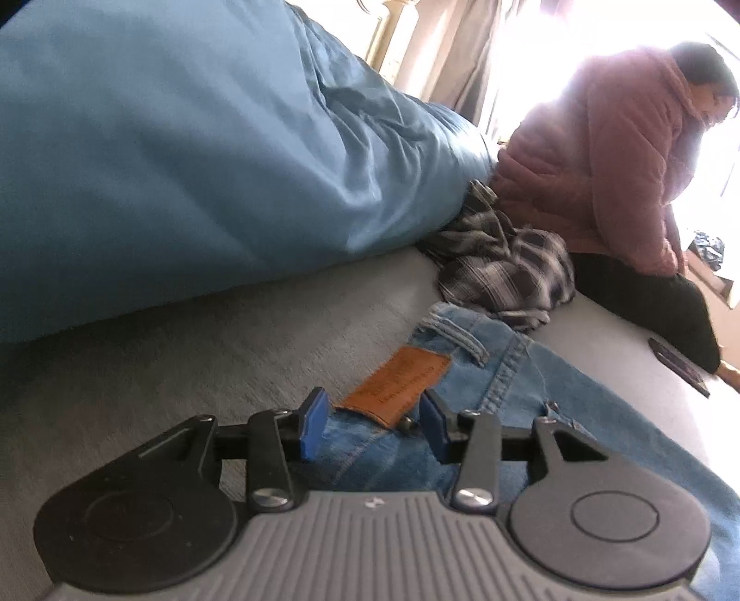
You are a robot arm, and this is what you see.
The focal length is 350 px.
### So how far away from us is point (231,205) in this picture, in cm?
13.5 cm

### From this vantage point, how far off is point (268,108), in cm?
13.6 cm

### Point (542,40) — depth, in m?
1.016 m

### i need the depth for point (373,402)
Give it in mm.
166 mm

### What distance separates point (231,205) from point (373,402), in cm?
11.2 cm

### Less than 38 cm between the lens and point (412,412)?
yes

